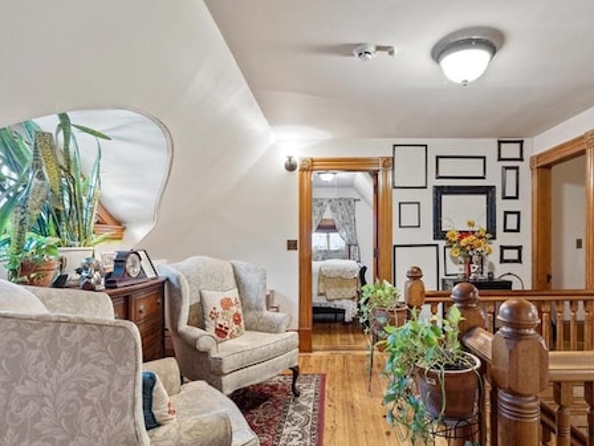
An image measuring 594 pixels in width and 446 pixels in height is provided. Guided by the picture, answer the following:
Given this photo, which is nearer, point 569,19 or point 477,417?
point 477,417

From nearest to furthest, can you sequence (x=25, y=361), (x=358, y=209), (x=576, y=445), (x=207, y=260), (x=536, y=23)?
(x=25, y=361) < (x=576, y=445) < (x=536, y=23) < (x=207, y=260) < (x=358, y=209)

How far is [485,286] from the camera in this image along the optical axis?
3245 mm

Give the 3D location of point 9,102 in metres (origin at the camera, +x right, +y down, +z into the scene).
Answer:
(-1.05, -0.44, 1.50)

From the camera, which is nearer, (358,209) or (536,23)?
(536,23)

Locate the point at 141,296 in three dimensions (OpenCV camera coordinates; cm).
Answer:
(-94, 46, 231)

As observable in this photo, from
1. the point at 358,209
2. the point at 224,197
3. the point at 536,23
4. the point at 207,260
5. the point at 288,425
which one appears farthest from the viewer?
the point at 358,209

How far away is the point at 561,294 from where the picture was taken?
2287 millimetres

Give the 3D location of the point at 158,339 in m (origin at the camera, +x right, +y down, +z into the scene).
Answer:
(-0.93, 0.80, 2.55)

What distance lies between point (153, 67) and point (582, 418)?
3331 mm

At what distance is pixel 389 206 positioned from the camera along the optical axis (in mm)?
3727

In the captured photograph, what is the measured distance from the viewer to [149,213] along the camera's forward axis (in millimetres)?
3134

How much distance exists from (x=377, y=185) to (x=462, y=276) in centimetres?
133

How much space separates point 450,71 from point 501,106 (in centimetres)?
116

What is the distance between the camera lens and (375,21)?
5.68ft

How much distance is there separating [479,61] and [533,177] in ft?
7.54

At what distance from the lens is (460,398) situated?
108cm

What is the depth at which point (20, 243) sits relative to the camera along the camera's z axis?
1842 mm

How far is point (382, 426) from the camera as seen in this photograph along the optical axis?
221 centimetres

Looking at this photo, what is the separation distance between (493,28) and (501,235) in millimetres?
2496

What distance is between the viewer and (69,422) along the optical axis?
1.12m

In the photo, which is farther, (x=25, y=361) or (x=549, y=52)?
(x=549, y=52)

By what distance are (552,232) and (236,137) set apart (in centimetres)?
363
